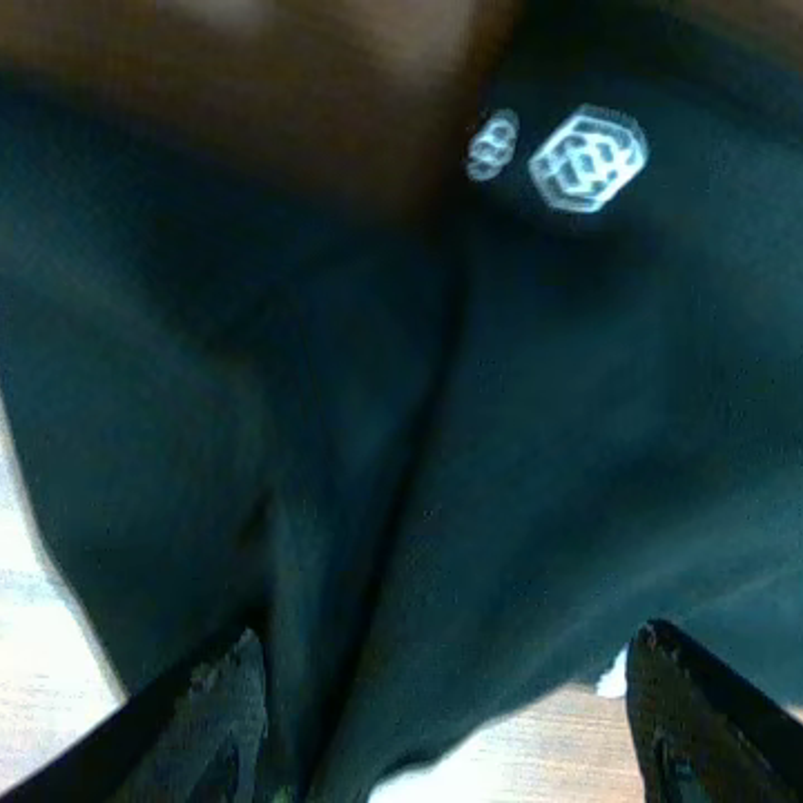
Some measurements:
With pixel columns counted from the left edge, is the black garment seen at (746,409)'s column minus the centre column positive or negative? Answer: positive
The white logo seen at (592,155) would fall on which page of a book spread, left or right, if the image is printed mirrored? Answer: left
